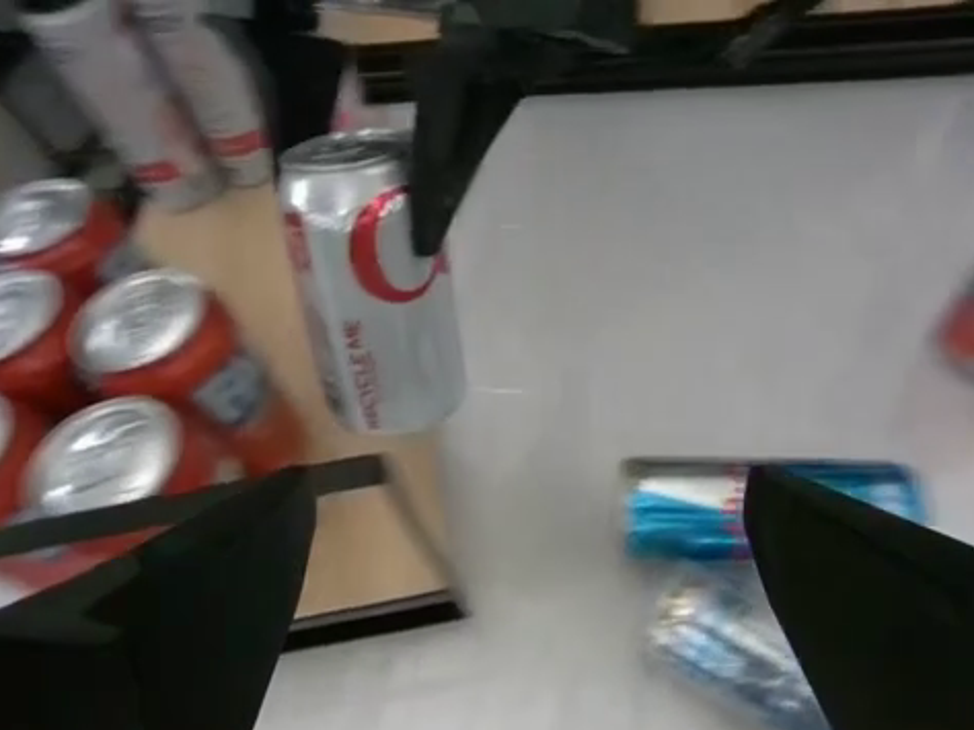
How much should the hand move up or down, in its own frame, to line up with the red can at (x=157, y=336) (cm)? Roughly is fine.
Move the gripper 2 cm down.
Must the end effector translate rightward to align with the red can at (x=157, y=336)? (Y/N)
N
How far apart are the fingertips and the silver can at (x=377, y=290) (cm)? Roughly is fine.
Around 16 cm, I'd say.
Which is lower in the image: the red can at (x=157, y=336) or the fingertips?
In the image, the fingertips appear lower than the red can at (x=157, y=336).
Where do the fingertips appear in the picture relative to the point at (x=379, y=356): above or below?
The fingertips appear below the point at (x=379, y=356) in the picture.
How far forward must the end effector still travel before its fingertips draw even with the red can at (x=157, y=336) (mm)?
About 161 mm.
